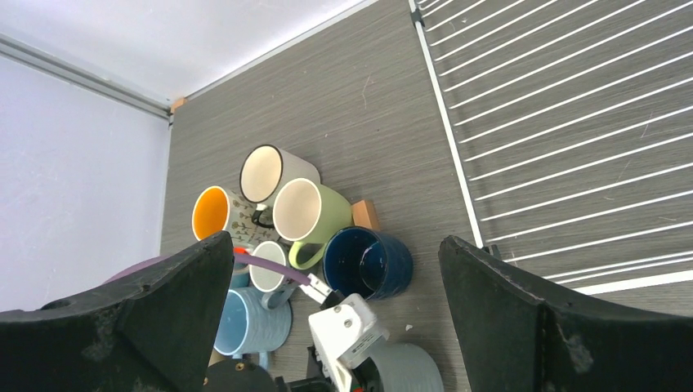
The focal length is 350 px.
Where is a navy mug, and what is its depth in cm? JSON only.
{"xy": [367, 259], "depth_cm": 47.7}
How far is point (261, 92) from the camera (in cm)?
70.3
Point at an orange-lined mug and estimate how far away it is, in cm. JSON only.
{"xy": [222, 211], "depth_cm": 54.2}
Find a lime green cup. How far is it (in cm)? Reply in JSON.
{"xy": [311, 214], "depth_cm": 47.5}
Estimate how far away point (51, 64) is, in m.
0.723
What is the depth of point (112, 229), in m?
0.790
